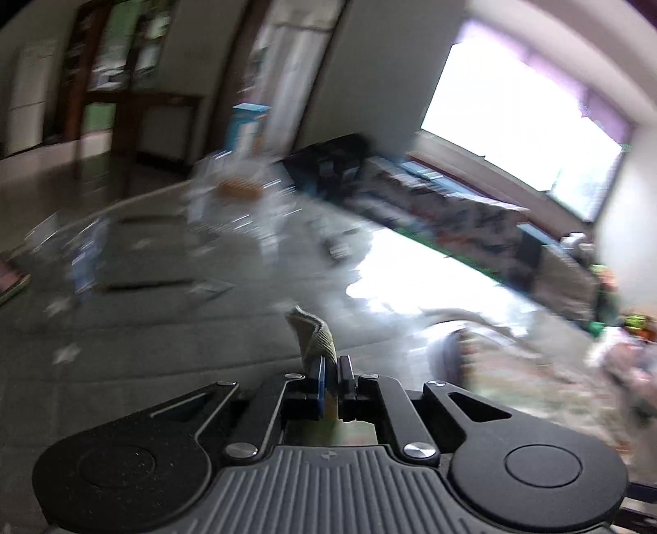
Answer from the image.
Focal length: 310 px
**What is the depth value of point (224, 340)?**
24.3 cm.

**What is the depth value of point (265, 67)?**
325.0 cm.

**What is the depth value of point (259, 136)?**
370.9 cm.

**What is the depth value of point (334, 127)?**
194.8 cm.

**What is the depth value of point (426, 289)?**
45.9 cm.

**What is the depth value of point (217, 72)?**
188.7 cm.

